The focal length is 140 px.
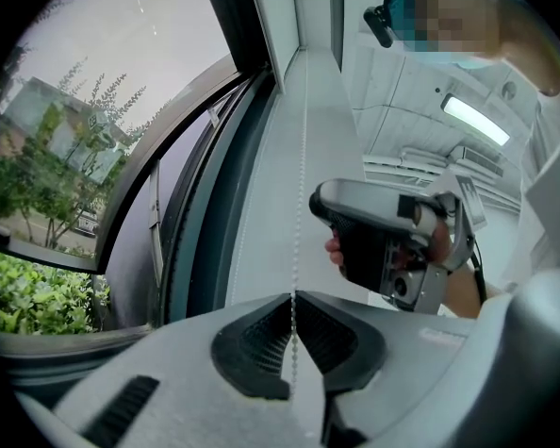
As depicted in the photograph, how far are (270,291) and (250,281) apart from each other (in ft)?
0.12

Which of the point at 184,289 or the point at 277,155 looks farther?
the point at 277,155

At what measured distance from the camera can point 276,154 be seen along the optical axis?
0.29 m

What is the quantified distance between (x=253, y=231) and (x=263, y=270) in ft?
0.23

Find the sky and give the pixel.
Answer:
(123,42)

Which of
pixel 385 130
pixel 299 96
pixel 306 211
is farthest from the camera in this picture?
pixel 385 130

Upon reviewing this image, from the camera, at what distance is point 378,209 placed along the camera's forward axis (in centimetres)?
9.3

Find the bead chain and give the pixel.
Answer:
[299,221]

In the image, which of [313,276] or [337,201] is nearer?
[337,201]

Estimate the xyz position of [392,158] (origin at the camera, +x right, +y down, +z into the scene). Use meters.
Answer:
(1.300, -0.767, 1.299)

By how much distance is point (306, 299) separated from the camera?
0.09 meters

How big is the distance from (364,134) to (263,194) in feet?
6.25

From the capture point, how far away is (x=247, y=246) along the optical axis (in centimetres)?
24.2

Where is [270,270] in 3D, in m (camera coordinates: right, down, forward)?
(-0.016, 0.074, 0.222)

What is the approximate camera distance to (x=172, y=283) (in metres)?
0.16

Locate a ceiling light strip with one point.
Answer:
(475,121)

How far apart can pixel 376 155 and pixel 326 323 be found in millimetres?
2316

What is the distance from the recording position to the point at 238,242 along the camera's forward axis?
9.64 inches

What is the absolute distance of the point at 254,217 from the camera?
0.841 feet

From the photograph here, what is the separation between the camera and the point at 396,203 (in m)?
0.09
